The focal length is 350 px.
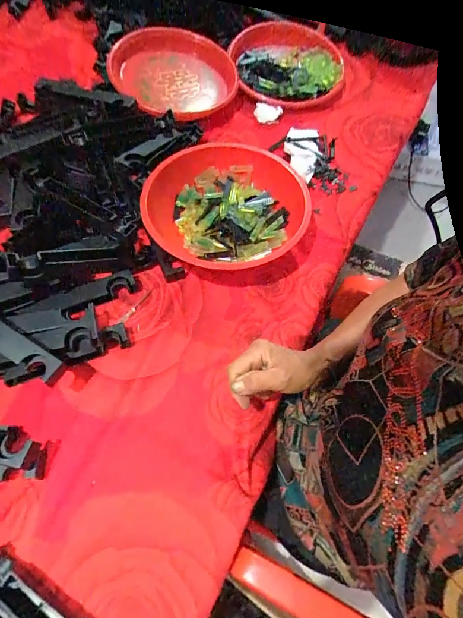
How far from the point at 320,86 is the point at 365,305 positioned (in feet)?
1.84

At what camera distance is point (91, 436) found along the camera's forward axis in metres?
0.43

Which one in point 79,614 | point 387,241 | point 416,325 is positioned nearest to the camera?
point 416,325

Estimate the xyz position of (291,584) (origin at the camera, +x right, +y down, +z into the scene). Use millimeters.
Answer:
(67, 307, 395)

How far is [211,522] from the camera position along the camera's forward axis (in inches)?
15.56

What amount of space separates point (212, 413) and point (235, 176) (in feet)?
1.31

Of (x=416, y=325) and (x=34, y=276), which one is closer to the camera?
(x=416, y=325)

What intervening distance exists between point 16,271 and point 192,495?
352mm

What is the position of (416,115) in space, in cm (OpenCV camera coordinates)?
(40.3, -41.9, 76.7)

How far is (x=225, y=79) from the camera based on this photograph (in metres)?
0.79

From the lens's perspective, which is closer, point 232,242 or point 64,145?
point 232,242

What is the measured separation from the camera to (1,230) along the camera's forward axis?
585 mm

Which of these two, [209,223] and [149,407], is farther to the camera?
[209,223]

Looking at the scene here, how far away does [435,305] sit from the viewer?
11.26 inches

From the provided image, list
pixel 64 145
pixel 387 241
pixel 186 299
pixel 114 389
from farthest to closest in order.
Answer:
pixel 387 241
pixel 64 145
pixel 186 299
pixel 114 389

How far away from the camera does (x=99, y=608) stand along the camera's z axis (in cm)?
35.4

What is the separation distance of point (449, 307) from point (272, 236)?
1.076 feet

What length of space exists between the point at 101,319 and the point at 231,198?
0.935 feet

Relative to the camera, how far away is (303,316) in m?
0.53

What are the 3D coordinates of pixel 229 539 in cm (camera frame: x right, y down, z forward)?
(-0.2, 25.1, 38.6)

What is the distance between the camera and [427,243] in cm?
136.3

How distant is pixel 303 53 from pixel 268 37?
8.6 centimetres

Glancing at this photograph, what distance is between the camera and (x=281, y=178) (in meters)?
0.60
